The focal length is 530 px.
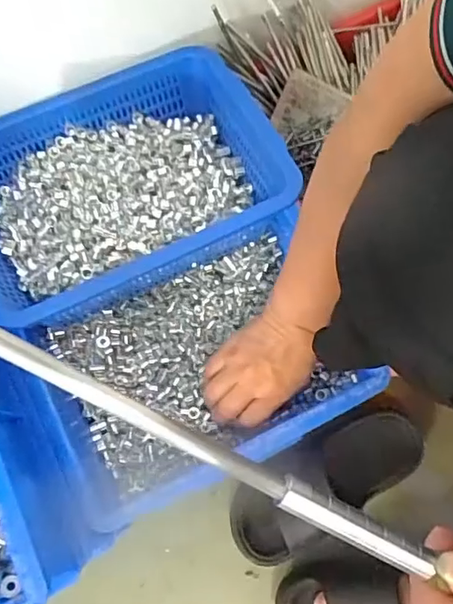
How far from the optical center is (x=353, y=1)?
2.331ft

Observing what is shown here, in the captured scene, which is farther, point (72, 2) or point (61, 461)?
point (72, 2)

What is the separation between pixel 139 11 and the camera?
0.581 metres

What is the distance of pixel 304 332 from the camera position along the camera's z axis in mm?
500

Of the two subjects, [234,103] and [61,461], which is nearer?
[61,461]

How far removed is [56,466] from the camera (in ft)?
1.538

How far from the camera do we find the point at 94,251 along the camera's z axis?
547 millimetres

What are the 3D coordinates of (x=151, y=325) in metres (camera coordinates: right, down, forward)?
(-0.083, 0.029, 0.592)

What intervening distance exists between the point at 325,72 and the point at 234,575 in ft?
2.038

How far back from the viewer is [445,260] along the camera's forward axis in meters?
0.299

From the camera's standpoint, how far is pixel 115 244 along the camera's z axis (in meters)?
0.551

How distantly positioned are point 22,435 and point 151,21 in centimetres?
44.9

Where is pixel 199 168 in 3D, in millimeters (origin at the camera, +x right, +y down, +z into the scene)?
(-29, -140, 579)

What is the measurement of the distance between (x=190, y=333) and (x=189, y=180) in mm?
165

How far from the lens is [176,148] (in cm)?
59.6

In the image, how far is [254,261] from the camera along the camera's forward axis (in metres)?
0.588

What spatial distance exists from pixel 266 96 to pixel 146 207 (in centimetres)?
22.2

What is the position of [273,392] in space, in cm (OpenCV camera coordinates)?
(4.5, 8.8, 50.4)

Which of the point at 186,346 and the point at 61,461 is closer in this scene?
the point at 61,461

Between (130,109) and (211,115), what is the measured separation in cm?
8.9

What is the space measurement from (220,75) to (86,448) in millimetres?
411
